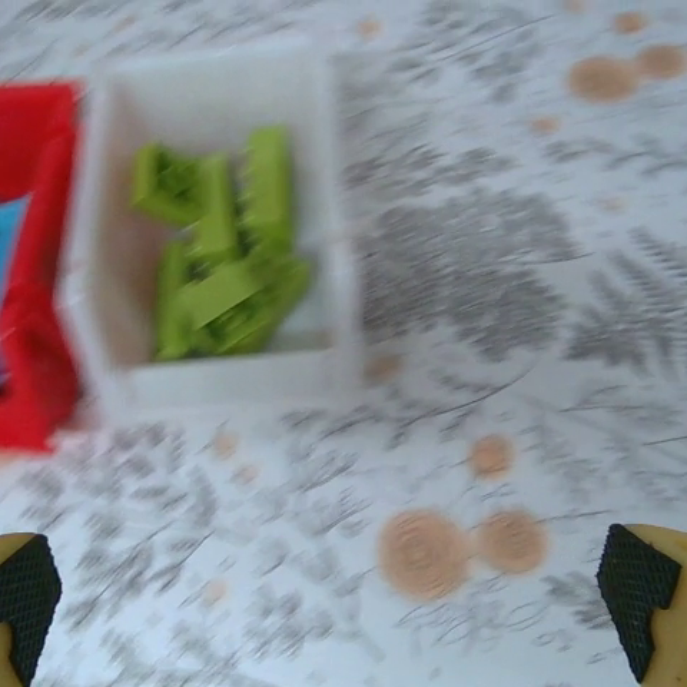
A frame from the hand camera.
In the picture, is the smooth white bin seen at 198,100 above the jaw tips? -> Yes.
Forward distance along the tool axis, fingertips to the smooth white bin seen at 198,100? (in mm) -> 258 mm in the pointing direction.
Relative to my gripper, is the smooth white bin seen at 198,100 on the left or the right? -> left
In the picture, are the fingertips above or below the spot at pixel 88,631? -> The fingertips appear above the spot at pixel 88,631 in the picture.
